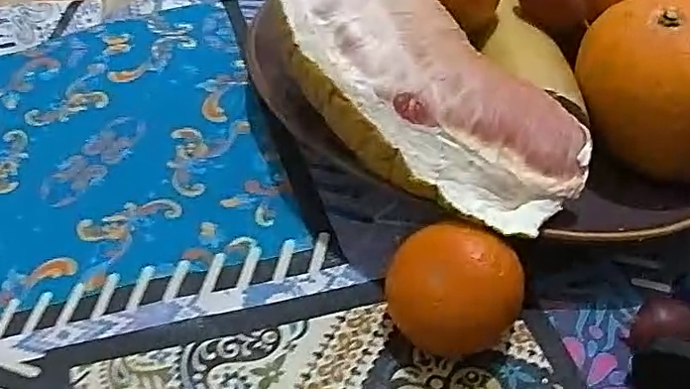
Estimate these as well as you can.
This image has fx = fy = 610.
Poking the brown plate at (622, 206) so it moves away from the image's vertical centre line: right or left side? Left
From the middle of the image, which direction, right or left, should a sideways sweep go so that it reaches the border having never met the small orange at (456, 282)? Left
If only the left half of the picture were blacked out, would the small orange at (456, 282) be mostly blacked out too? No
